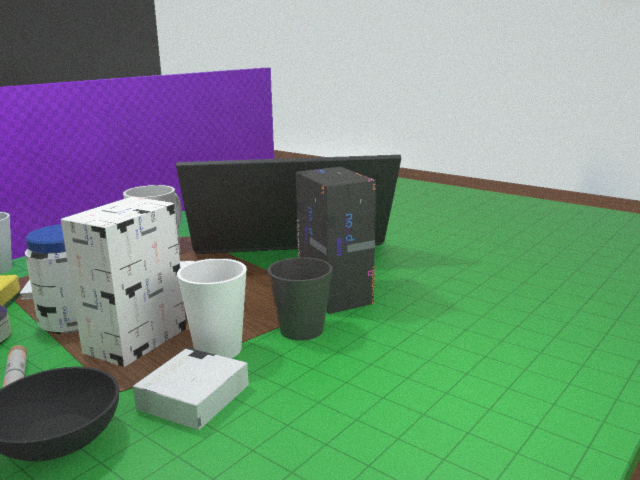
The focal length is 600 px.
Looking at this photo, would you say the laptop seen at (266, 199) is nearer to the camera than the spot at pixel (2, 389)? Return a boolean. false
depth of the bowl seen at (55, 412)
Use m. around 0.579 m
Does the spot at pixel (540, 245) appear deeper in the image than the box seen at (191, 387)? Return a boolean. true
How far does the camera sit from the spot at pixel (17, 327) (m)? around 0.766 m
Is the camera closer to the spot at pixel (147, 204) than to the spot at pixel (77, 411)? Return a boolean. false
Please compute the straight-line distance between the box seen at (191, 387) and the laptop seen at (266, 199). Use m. around 0.399 m
